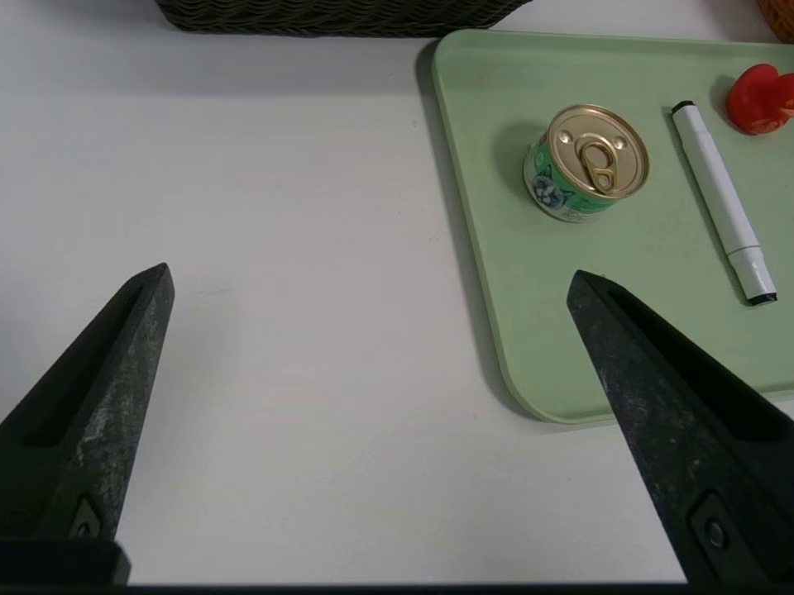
Determine the physical width of the tin can. Tell me briefly.
Answer: I'd say 3.0 in.
Tell me how far it is between the tray at (510, 75) and the tin can at (587, 158). Tell me briefly.
Answer: Looks like 3.8 in.
